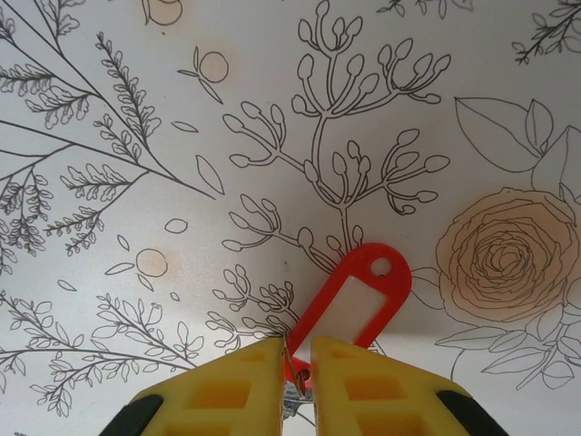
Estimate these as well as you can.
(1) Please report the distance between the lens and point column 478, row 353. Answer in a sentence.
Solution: Seen from the camera, point column 478, row 353 lies at a depth of 10.3 cm.
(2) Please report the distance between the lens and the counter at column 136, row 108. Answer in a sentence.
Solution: Seen from the camera, the counter at column 136, row 108 lies at a depth of 8.7 cm.
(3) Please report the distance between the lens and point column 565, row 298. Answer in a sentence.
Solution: Seen from the camera, point column 565, row 298 lies at a depth of 9.6 cm.
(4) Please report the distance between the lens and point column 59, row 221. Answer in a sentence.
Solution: Seen from the camera, point column 59, row 221 lies at a depth of 9.7 cm.
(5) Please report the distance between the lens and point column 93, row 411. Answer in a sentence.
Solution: Seen from the camera, point column 93, row 411 lies at a depth of 11.7 cm.
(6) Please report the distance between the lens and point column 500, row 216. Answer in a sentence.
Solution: Seen from the camera, point column 500, row 216 lies at a depth of 9.0 cm.
